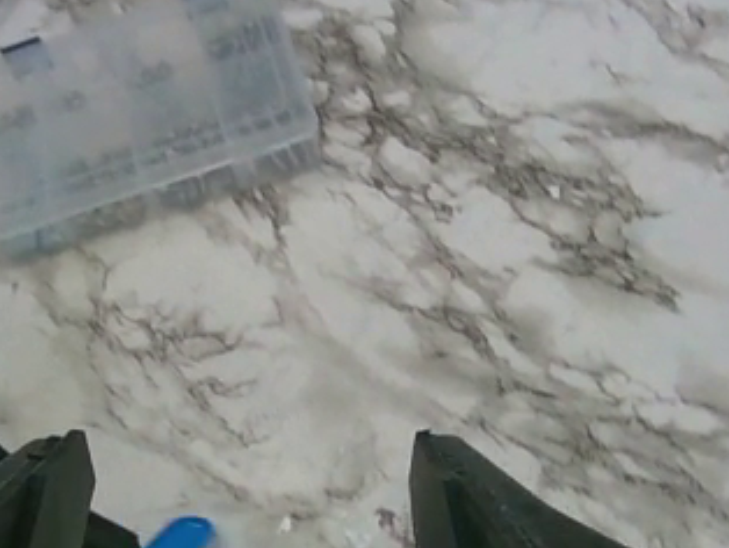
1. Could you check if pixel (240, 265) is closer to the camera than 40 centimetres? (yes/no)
No
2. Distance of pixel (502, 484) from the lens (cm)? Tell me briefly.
Around 11.6 centimetres.
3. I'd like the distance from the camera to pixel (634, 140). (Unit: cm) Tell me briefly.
Pixel (634, 140) sits about 50.5 centimetres away.
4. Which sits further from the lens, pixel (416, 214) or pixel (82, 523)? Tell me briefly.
Pixel (416, 214) is deeper.
